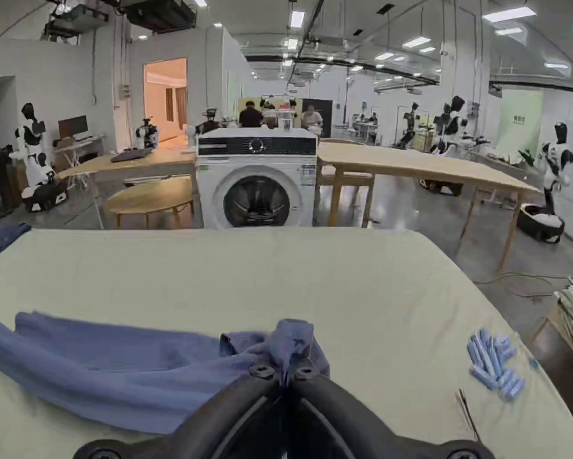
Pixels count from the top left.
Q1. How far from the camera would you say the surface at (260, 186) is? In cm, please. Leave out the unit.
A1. 131.1

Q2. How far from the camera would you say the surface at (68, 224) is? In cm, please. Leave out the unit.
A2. 217.1

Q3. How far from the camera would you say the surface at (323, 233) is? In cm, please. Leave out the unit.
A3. 86.7

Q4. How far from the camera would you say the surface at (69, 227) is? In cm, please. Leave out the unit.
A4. 209.7

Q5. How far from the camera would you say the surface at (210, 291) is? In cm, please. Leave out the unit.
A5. 56.9

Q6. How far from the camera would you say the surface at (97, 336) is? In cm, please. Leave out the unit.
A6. 39.5

